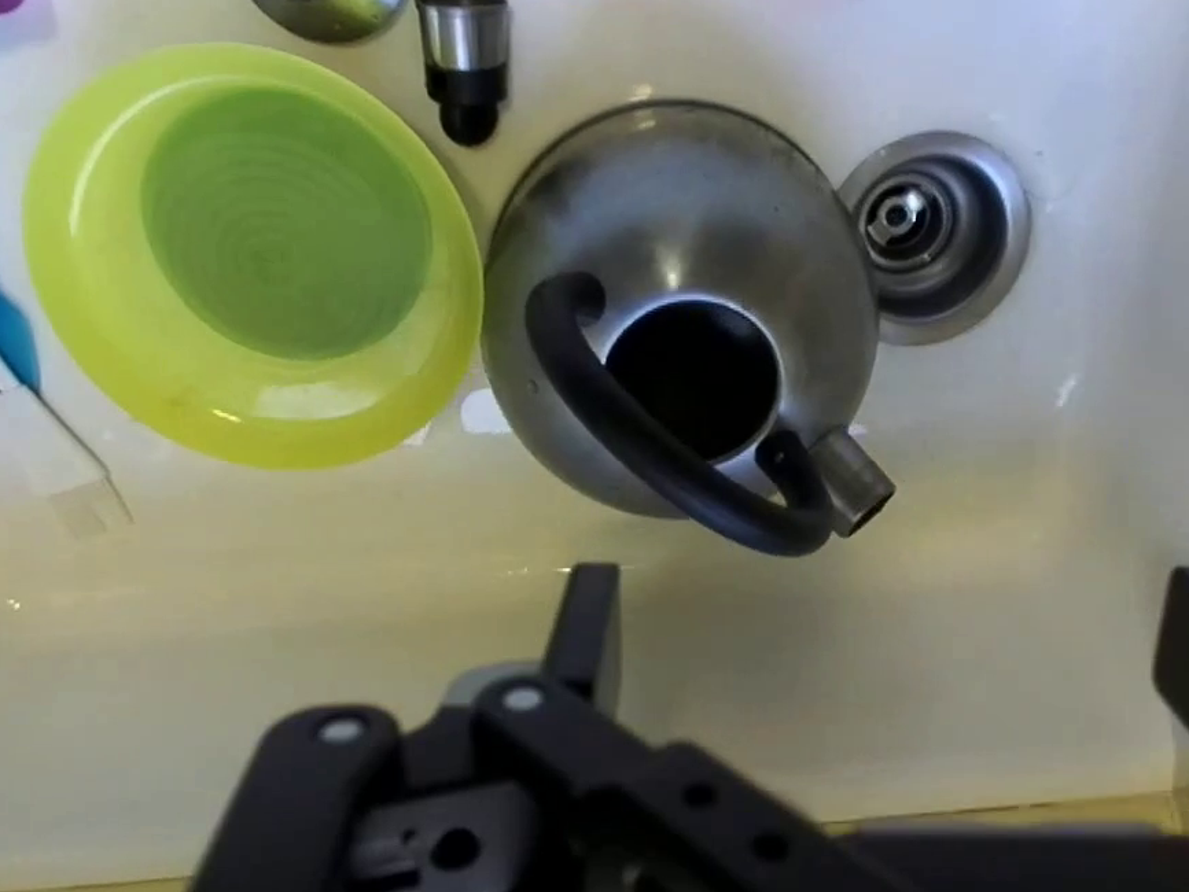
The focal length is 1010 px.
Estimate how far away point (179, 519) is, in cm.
56.4
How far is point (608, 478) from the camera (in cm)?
44.0
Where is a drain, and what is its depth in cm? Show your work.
Location: (937, 201)
Endpoints: (917, 136), (972, 327)
Span in the image = sqrt((972 - 917)^2 + (327 - 136)^2) = 199 px
Real span: about 10.7 cm
Distance = focal length * real span / span in the image = 1010 * 10.7 / 199 = 54.3 cm
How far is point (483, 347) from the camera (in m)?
0.452
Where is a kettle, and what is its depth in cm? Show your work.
Location: (680, 331)
Endpoints: (483, 351), (878, 314)
Span in the image = sqrt((878 - 483)^2 + (351 - 314)^2) = 397 px
Real span: about 17.6 cm
Distance = focal length * real span / span in the image = 1010 * 17.6 / 397 = 44.8 cm
